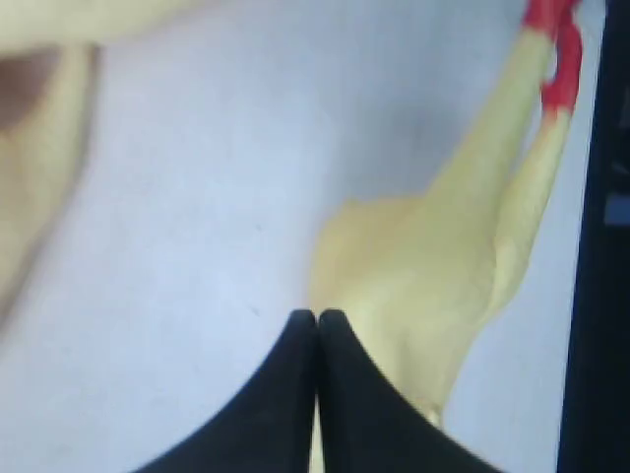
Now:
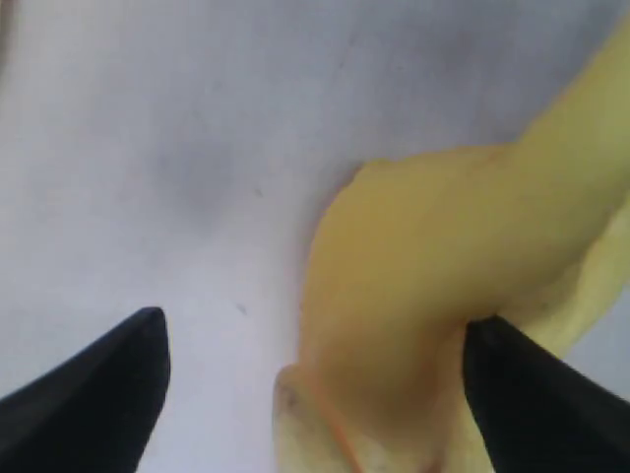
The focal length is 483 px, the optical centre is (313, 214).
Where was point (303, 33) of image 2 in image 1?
[290, 126]
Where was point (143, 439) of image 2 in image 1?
on the gripper
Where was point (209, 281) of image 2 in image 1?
[224, 290]
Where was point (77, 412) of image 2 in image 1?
on the gripper
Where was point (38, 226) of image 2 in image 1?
[114, 252]
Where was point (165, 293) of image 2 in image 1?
[194, 298]
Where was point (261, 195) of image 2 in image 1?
[261, 231]
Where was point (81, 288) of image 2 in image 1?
[139, 293]
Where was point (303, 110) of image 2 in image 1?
[290, 175]
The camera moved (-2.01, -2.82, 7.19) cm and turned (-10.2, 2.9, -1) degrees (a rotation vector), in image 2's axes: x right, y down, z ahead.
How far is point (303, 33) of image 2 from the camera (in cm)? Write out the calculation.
Same point in image 1: (290, 126)
Lens distortion: small
Without the rotation = (290, 126) rotated by (10.2, -2.9, 1) degrees = (266, 32)
Disparity in x = 266 - 303 = -37 px
Pixels from centre = 266 - 313 = -47 px
Depth = (focal length · move right - pixels from centre · move ahead) / disparity = (483 · (-2.01) - (-47) · 7.19) / (-37) = (-970.83 - (-337.93)) / (-37) = -632.9 / (-37) = 17.1 cm
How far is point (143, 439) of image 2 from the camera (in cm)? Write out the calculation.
Same point in image 1: it moves with the camera, so can't triangulate
Depth ≈ 10.6 cm
